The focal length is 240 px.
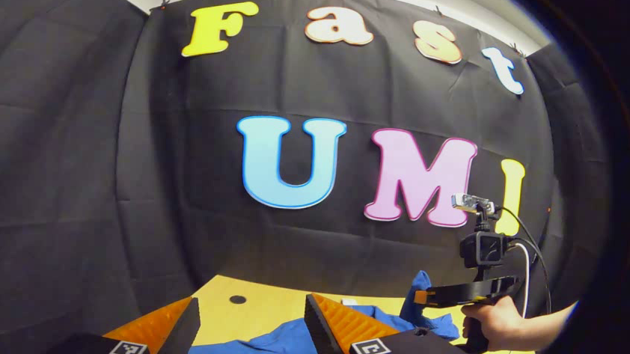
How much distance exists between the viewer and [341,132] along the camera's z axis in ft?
2.393

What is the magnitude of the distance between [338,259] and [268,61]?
30.93 inches

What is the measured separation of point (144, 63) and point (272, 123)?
0.614 m

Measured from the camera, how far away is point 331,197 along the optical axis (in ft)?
2.451

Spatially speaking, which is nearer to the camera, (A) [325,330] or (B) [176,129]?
(A) [325,330]

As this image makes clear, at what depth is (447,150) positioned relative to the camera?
705mm

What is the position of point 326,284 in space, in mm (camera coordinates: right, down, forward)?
(61, 426, 774)

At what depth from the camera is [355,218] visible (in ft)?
2.469

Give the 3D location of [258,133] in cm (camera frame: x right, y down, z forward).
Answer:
(-17.2, -15.7, 72.8)

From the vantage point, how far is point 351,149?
0.734 meters

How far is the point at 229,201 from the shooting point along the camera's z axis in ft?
2.457

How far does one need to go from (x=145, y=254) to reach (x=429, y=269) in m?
1.084

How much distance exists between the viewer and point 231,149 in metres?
0.735

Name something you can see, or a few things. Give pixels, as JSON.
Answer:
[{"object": "blue sleeve", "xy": [411, 310]}]

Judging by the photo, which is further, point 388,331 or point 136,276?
point 136,276

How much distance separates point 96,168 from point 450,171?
1.198m

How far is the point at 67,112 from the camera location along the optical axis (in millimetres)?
442
